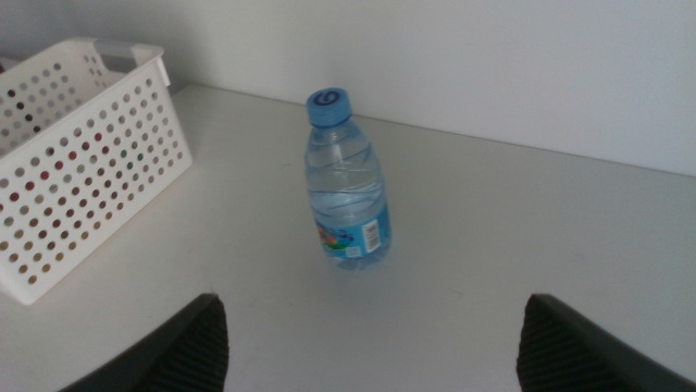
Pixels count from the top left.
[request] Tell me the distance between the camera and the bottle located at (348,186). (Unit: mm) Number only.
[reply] 385
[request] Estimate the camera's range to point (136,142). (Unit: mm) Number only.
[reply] 530
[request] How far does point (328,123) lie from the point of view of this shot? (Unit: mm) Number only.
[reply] 361
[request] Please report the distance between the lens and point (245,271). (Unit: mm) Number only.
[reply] 474
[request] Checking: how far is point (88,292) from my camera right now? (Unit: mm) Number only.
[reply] 487
